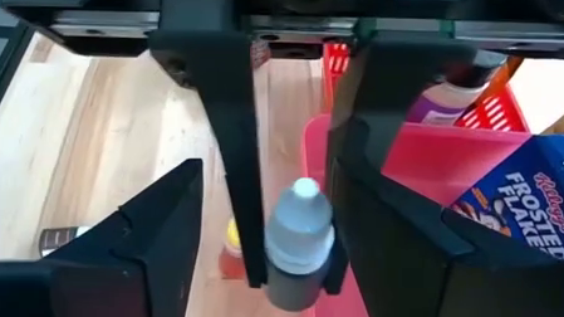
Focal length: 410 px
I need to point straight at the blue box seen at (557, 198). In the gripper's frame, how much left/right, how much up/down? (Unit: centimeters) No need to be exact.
Move 15 centimeters right and 6 centimeters down.

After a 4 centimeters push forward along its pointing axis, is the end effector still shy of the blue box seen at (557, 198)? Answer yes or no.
yes

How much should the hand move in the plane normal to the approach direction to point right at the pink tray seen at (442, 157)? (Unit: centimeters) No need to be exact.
Go 14 centimeters right and 9 centimeters down.

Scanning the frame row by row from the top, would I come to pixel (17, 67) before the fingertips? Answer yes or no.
Yes.

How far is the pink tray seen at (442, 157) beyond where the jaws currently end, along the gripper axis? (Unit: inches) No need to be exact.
7 inches or so.

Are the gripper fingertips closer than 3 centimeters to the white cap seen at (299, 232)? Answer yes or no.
yes

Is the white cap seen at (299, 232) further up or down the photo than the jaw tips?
The white cap seen at (299, 232) is further down in the photo.

